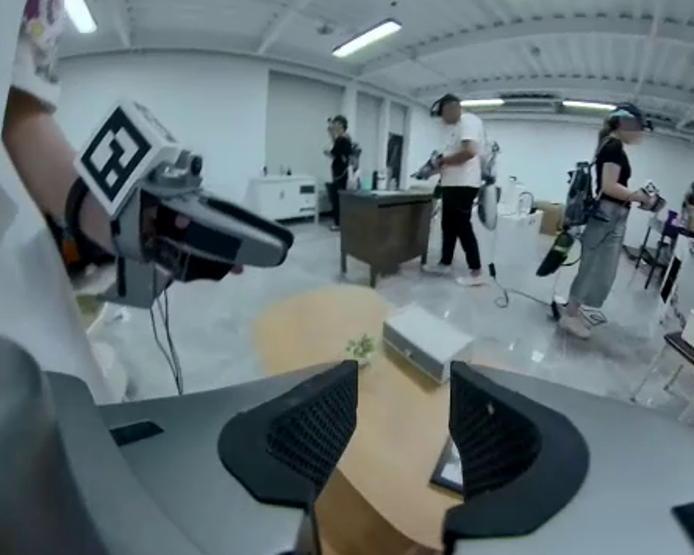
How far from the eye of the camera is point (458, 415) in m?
0.086

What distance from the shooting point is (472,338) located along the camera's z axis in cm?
57.5

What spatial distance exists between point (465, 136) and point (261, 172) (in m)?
3.186

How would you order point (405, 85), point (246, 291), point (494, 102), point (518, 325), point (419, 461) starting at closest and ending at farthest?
point (419, 461), point (518, 325), point (246, 291), point (494, 102), point (405, 85)

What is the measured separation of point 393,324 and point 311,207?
11.822 feet

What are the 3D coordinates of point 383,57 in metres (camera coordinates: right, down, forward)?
(0.408, -3.587, 2.879)

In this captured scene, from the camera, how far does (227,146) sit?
313.7 centimetres

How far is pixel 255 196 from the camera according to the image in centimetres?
353.3

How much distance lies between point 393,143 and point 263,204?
123.74 inches

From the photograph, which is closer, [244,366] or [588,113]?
[244,366]

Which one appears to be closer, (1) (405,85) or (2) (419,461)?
(2) (419,461)

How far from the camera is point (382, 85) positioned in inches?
148.87

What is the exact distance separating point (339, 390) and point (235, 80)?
4.294 m

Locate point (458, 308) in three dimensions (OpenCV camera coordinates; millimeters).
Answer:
(814, 248, 1613)

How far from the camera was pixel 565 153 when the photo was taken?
112.99 inches

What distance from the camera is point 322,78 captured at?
339.7 centimetres

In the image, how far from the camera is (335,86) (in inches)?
144.62

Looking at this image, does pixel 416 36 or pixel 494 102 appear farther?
pixel 494 102

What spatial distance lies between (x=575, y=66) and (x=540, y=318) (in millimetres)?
3626

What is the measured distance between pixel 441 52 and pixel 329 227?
309.6 centimetres

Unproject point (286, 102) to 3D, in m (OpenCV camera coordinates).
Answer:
(-1.148, -2.866, 3.392)

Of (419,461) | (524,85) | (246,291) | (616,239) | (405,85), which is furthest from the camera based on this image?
(405,85)

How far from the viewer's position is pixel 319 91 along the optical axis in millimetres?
3571
